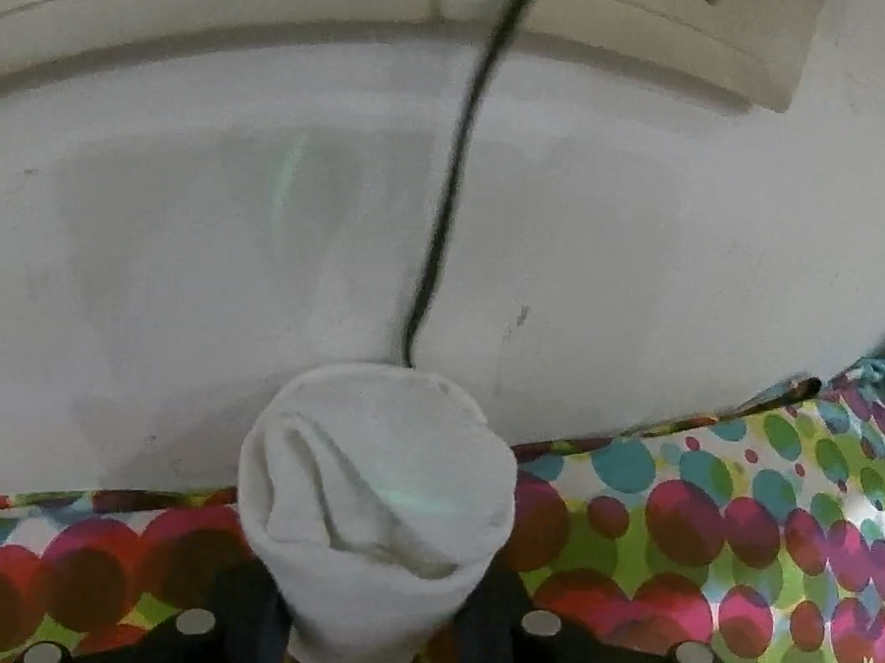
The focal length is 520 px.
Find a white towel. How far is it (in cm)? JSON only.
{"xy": [377, 482], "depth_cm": 8.2}
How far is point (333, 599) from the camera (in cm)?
8.3
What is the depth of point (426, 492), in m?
0.082
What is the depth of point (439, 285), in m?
0.104
